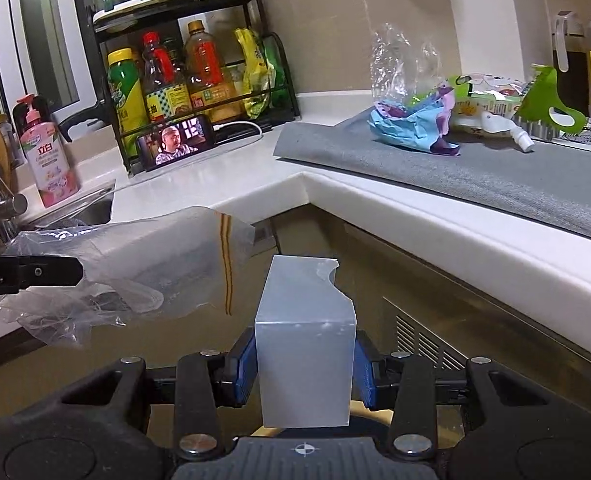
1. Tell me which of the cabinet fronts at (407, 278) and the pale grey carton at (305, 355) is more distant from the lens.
the cabinet fronts
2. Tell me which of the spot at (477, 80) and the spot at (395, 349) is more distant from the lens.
the spot at (395, 349)
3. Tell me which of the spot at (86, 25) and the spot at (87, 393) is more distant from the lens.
the spot at (86, 25)
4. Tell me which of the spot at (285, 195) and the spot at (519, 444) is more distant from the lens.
the spot at (285, 195)
